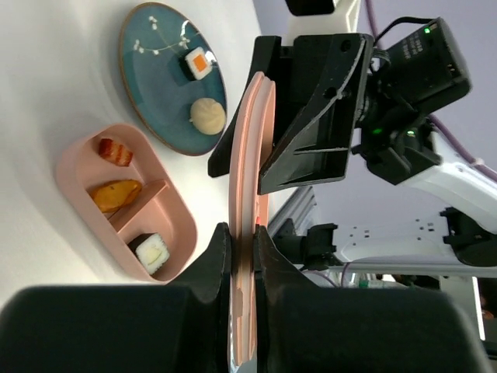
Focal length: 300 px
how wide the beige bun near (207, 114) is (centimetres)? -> 5.4 centimetres
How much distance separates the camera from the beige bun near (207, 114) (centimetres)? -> 45.9 centimetres
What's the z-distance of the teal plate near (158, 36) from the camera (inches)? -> 16.7 inches
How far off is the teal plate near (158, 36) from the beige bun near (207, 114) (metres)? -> 0.126 metres
